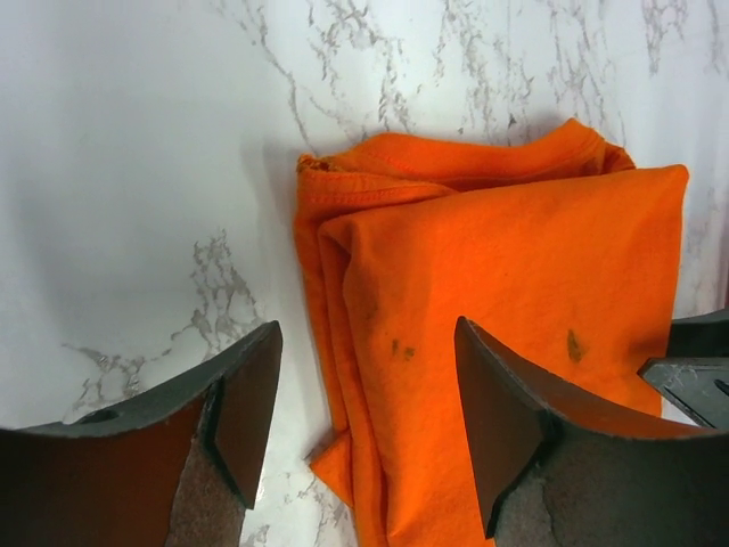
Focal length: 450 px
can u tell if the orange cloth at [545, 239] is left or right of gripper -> In this image, the orange cloth sits on the gripper's right.
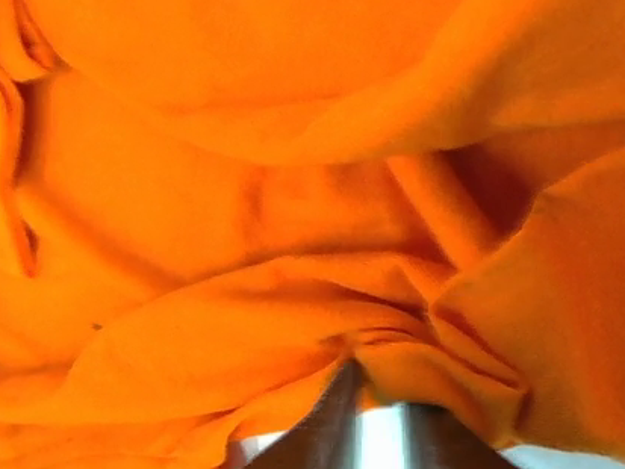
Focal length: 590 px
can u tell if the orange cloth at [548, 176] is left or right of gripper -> In this image, the orange cloth sits on the gripper's right.
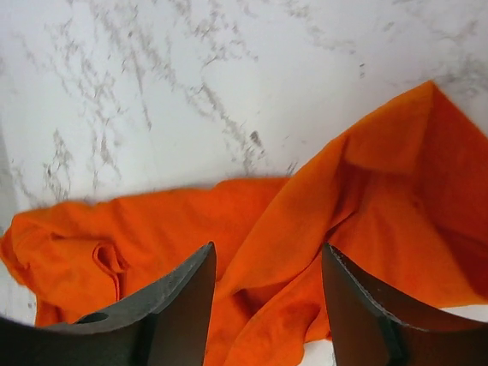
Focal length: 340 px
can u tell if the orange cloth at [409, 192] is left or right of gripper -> In this image, the orange cloth sits on the gripper's right.
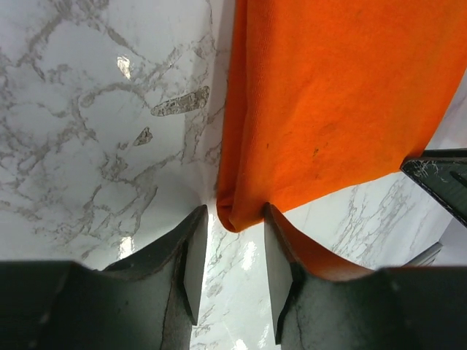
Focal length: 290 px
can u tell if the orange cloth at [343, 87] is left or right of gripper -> In this image, the orange cloth sits on the gripper's right.
